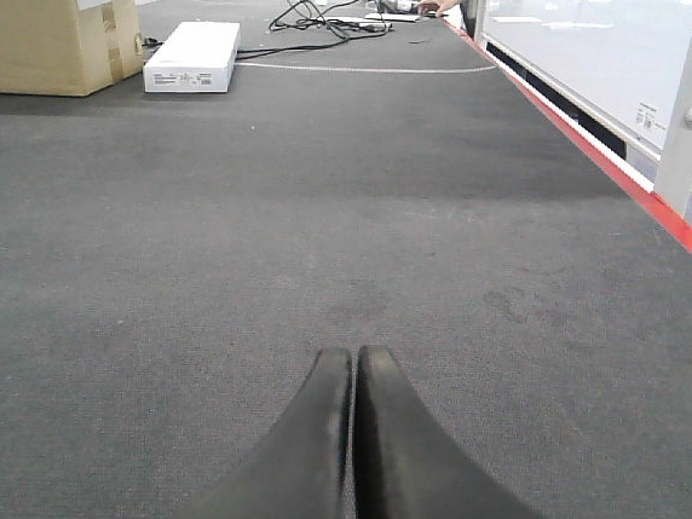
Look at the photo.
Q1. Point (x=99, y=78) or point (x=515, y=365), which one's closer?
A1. point (x=515, y=365)

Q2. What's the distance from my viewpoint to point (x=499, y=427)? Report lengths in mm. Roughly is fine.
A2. 341mm

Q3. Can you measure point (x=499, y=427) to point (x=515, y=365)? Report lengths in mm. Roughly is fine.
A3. 60mm

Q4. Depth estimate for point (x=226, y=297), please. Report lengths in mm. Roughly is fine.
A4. 457mm

